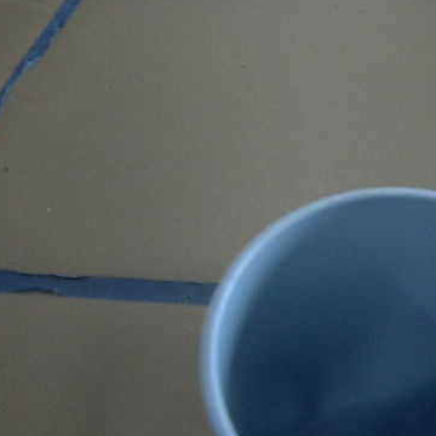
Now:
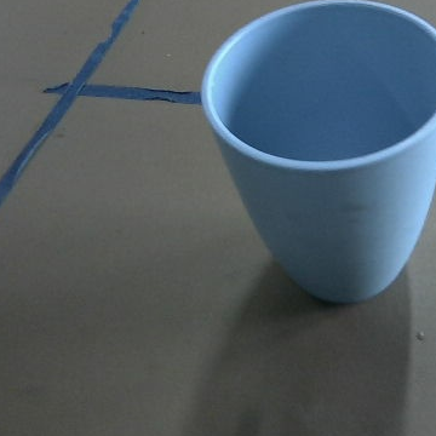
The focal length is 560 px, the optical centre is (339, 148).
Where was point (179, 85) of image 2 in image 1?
[69, 265]
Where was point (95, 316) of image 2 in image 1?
out of view
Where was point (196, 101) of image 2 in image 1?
[98, 293]
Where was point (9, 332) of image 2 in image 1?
out of view
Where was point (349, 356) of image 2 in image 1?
out of view
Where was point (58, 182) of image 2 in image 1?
out of view
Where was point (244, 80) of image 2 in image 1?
moved
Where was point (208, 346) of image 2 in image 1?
out of view
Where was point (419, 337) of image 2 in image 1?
out of view
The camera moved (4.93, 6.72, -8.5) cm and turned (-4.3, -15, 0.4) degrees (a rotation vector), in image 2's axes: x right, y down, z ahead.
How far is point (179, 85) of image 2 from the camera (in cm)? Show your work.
In image 1: (69, 265)
Lens distortion: small
Corrected for the turn = (69, 265) rotated by (4.3, 15, -0.4) degrees = (235, 215)
Parallax in y = 215 - 85 = 130 px
Pixels from centre = 215 - 148 = 67 px
Depth = (focal length * move down - pixels from centre * move ahead) / parallax = (560 * 6.72 - 67 * (-8.5)) / 130 = (3763.2 - (-569.5)) / 130 = 4332.7 / 130 = 33.3 cm
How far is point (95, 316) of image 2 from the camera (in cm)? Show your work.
In image 1: out of view, so can't triangulate
Depth: about 23.8 cm
